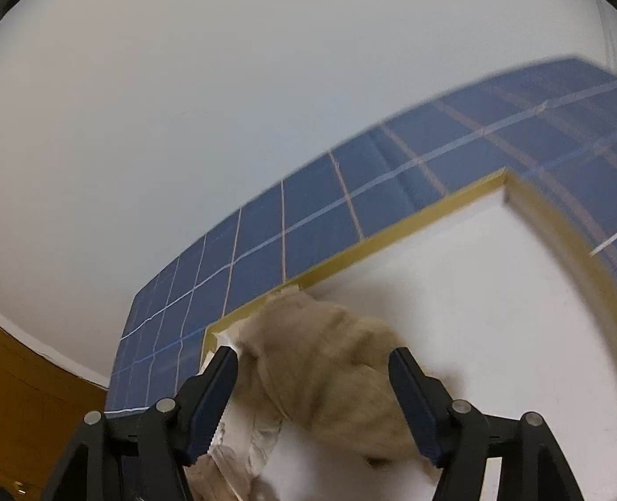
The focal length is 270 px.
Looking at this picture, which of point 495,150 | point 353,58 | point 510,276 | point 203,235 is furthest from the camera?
point 203,235

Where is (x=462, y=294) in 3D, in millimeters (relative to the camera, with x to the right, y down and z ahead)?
(102, 27, 159)

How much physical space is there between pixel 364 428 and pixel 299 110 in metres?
0.39

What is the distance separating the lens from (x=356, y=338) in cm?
13.2

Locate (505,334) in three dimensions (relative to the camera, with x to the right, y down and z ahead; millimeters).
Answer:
(118, 47, 126)

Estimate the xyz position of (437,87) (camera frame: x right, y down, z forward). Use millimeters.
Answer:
(197, -261, 337)

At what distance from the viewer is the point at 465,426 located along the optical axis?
55 mm

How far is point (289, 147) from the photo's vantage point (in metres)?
0.41

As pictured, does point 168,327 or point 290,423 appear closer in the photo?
point 290,423

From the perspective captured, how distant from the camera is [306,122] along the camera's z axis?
0.38 metres

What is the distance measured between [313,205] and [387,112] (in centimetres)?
20.0

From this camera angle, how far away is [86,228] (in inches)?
18.05

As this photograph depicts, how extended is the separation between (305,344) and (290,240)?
0.633ft

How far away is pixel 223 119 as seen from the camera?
36.6cm

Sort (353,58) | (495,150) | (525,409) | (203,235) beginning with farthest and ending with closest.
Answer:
(203,235) > (353,58) > (495,150) > (525,409)

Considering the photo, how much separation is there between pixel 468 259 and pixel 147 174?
48.2 centimetres

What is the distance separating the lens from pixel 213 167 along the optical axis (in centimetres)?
41.9

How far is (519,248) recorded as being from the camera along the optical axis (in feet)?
0.49

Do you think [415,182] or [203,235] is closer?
[415,182]

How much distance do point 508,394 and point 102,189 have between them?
62.4 cm

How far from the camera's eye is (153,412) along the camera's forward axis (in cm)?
6.2

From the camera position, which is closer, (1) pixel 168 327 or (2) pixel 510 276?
(2) pixel 510 276

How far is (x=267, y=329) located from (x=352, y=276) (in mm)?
96
